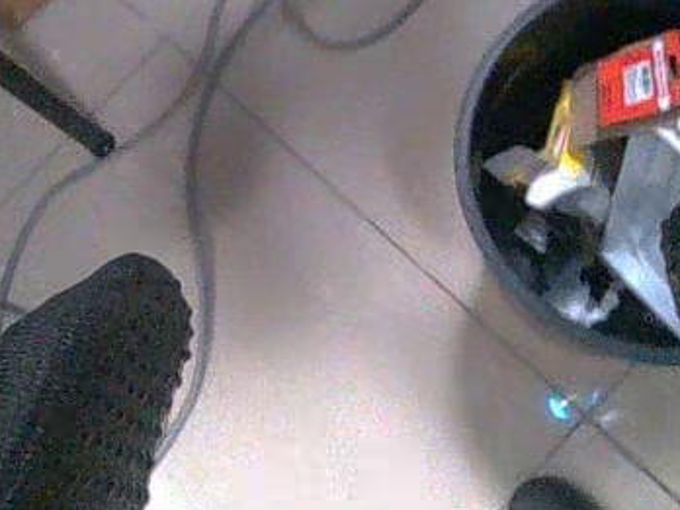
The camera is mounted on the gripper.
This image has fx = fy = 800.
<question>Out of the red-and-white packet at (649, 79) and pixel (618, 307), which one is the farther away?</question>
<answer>That would be pixel (618, 307).</answer>
